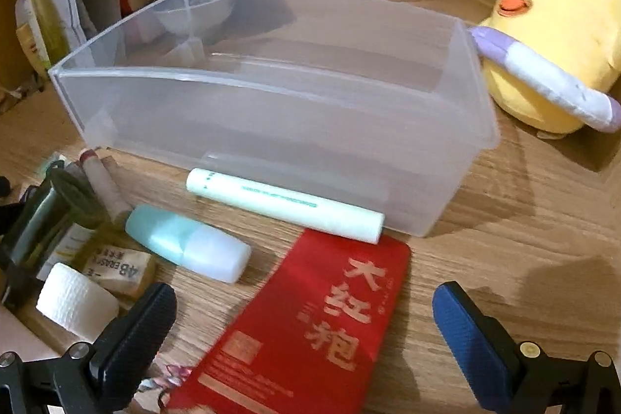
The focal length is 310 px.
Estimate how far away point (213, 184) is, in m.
0.159
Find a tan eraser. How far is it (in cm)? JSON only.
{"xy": [124, 272], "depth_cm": 12.9}
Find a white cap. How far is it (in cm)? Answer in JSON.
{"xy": [214, 254], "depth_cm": 13.4}
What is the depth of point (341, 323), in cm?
11.8
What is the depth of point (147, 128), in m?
0.159
